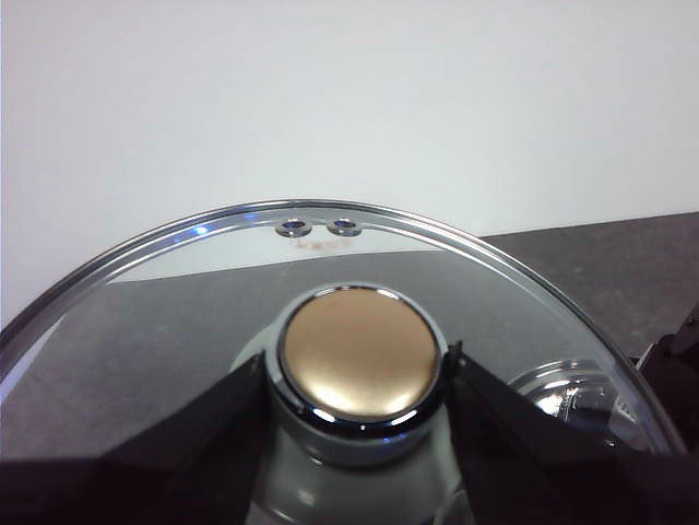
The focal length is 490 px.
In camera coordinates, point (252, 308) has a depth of 79.1 centimetres.
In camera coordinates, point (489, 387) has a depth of 10.4 centimetres.
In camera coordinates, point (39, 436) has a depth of 60.3 centimetres.
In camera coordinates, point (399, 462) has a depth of 11.6 centimetres.
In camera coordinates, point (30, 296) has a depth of 88.0 centimetres.
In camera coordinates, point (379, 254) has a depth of 81.9 centimetres.
